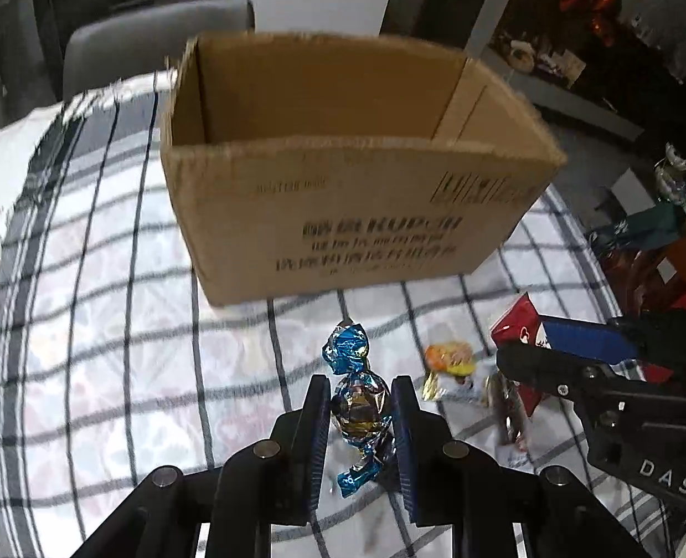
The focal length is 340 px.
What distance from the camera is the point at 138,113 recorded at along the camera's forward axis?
14.48 inches

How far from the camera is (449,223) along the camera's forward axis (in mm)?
214

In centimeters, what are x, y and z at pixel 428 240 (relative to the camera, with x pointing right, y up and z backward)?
(5.8, 2.7, -22.7)

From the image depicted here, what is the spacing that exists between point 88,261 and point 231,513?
0.297 meters

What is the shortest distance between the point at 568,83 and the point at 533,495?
2.764 meters

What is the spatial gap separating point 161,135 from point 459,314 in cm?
25.8

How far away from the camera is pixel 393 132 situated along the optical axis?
311mm

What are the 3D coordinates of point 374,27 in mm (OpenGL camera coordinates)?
(109, 1002, -1082)

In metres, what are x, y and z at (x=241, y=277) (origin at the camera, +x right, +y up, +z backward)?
(-0.067, 0.001, -0.219)

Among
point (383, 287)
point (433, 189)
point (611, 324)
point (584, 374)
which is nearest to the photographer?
point (584, 374)

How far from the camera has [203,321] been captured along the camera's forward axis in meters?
0.245

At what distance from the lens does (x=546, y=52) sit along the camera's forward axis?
68.88 inches

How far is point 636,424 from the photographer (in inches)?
2.66

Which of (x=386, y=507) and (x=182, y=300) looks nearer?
(x=386, y=507)

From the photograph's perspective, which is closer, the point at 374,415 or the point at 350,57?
the point at 374,415

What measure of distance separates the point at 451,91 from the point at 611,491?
0.427 meters

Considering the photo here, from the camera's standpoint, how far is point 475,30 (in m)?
1.940

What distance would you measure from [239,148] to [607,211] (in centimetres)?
237.0

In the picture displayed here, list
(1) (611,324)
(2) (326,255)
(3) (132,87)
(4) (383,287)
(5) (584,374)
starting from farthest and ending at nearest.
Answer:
(3) (132,87), (4) (383,287), (2) (326,255), (1) (611,324), (5) (584,374)

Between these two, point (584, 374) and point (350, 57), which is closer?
point (584, 374)

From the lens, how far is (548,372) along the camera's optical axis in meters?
0.114

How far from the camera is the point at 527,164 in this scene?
0.170 metres

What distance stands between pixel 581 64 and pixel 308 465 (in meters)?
2.811
